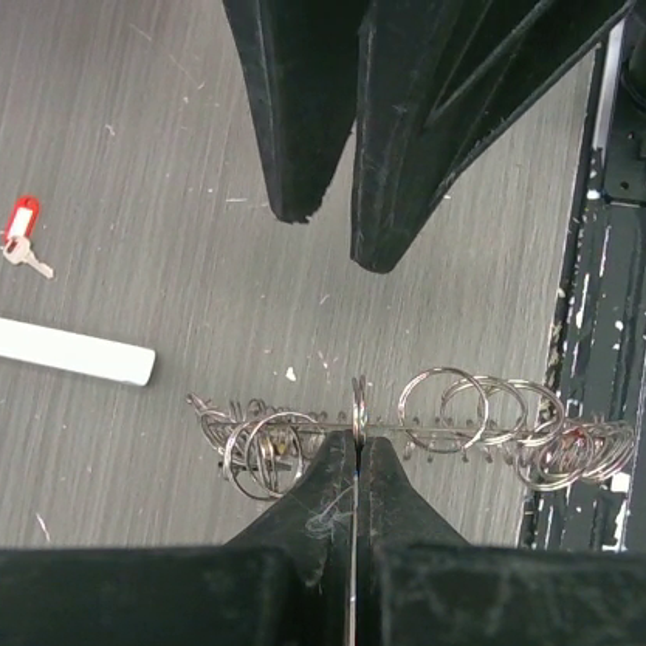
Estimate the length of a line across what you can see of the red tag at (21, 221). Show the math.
Real size: about 3.7 cm
Edge pixels: (16, 236), (31, 197)
Size in pixels = sqrt((31 - 16)^2 + (236 - 197)^2) = 42 px
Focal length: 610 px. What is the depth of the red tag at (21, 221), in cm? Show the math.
Depth = focal length * real size / size in pixels = 610 * 3.7 / 42 = 53.7 cm
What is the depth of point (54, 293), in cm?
51.4
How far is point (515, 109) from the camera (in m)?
0.129
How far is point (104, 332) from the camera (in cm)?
50.4
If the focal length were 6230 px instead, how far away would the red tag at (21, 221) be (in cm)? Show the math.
Depth = focal length * real size / size in pixels = 6230 * 3.7 / 42 = 548.8 cm
